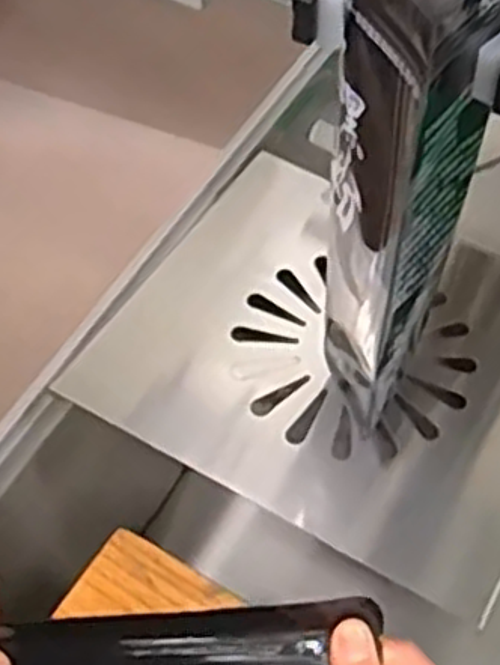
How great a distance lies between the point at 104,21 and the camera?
130.0 centimetres

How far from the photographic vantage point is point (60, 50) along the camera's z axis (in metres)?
1.360

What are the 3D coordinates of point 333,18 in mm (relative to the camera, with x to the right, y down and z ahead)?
(38, -141, 427)

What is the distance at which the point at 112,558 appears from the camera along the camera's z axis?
63.6 cm

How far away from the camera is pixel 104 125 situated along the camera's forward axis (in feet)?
4.038

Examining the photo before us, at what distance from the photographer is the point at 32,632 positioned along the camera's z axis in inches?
15.53

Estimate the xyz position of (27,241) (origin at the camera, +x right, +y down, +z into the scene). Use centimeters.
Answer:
(-26.1, -10.8, 115.5)

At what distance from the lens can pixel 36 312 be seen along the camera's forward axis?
1.123 metres

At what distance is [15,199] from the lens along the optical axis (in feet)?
3.896

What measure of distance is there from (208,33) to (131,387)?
618 millimetres

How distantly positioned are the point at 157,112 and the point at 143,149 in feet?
0.716

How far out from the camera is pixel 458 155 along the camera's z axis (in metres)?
0.449

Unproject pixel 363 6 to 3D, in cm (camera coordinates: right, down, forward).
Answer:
(5.0, -14.2, 41.2)

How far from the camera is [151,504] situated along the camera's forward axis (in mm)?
923
